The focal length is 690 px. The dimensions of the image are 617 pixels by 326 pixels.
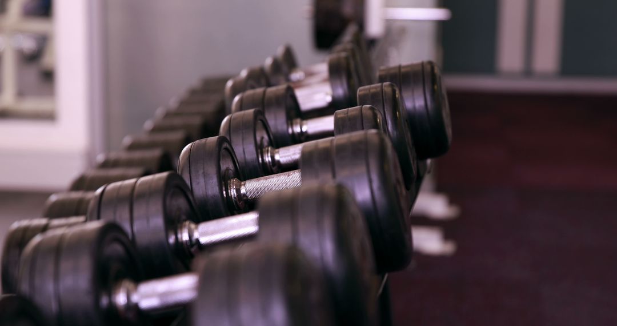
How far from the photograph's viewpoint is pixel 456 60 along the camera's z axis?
748 centimetres

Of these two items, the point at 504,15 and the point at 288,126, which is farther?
the point at 504,15

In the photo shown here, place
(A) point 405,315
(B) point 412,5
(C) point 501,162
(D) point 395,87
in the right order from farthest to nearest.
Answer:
(C) point 501,162, (B) point 412,5, (A) point 405,315, (D) point 395,87

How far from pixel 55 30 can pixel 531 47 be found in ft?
17.8

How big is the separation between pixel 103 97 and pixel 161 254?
2.85 meters

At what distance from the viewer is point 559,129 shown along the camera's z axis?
5367 millimetres

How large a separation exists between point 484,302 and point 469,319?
154 millimetres

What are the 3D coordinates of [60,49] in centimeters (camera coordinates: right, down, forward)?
(-119, -54, 330)

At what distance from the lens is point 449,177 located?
13.8 feet

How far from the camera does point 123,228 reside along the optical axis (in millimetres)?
891

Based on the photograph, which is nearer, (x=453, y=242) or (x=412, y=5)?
(x=453, y=242)

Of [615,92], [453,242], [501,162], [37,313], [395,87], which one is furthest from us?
[615,92]

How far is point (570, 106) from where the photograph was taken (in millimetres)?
6363

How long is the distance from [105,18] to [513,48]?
496 centimetres

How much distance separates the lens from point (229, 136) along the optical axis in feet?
3.87

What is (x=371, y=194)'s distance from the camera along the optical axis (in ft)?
2.75

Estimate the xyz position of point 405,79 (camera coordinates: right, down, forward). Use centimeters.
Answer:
(19, -16, 135)

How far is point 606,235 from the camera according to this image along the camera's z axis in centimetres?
308

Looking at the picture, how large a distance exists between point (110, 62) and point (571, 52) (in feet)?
17.3

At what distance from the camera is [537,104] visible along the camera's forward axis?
21.2 feet

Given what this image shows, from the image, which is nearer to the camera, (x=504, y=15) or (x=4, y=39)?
(x=4, y=39)

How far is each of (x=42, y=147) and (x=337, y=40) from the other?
1.53 m

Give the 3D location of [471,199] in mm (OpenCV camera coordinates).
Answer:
(880, 196, 3727)
